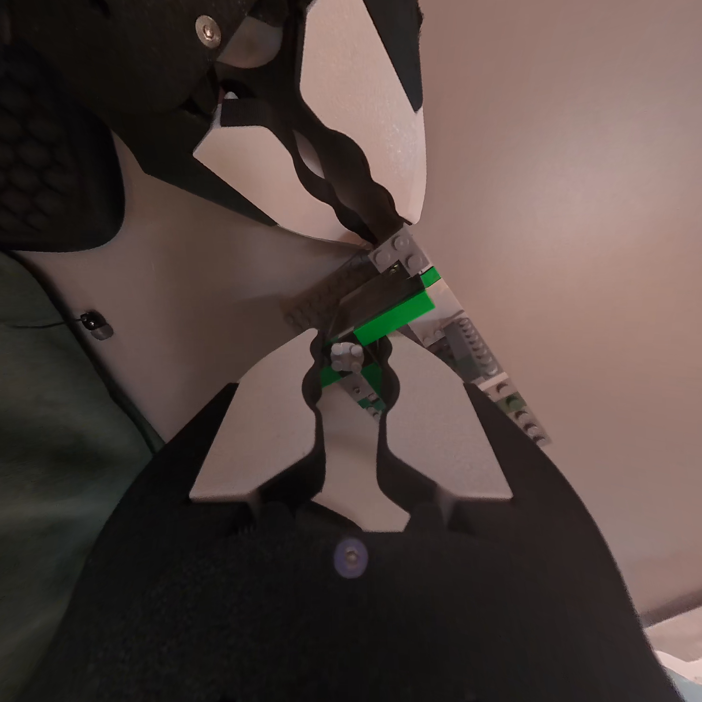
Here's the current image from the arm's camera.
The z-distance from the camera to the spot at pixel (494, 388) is 4.9 inches.
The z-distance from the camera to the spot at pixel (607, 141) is 5.6 inches.
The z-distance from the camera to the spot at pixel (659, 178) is 5.7 inches.
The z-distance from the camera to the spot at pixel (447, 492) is 2.5 inches.
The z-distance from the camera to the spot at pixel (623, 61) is 5.1 inches.
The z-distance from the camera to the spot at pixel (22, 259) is 8.1 inches.
